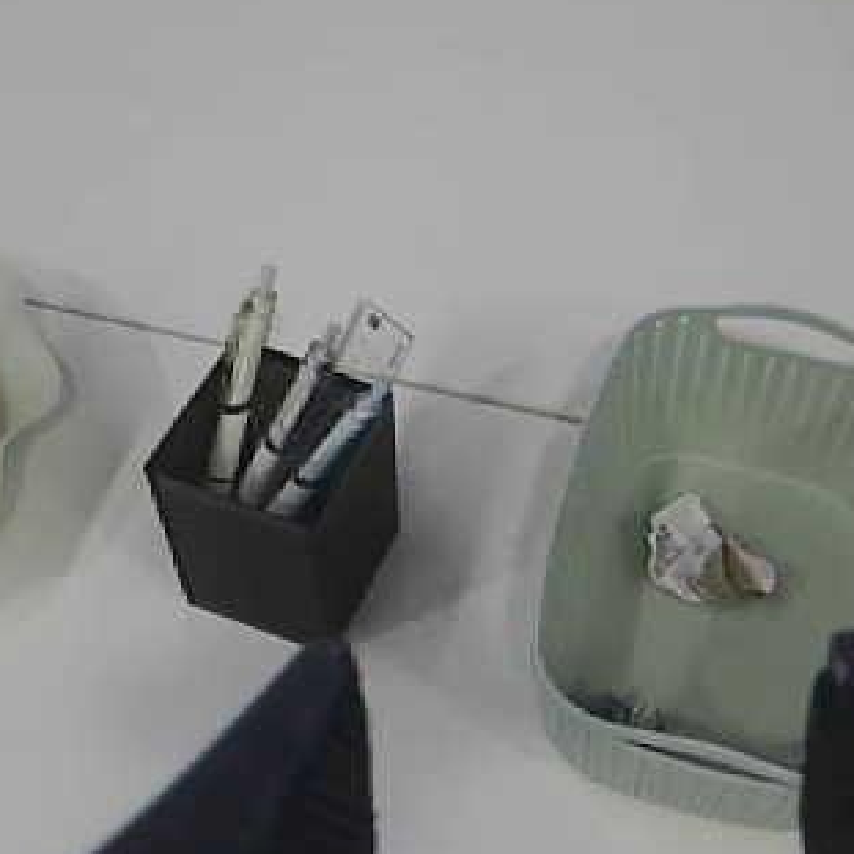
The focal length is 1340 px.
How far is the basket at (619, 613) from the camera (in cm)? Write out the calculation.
Actual size: about 22.9 cm
Edges: (695, 810), (805, 317)
Size in the image = sqrt((805 - 695)^2 + (810 - 317)^2) = 505 px
Distance from the camera = focal length * actual size / size in the image = 1340 * 22.9 / 505 = 60.8 cm
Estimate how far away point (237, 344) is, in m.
0.54
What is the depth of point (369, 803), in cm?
11.7
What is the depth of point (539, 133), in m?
0.80
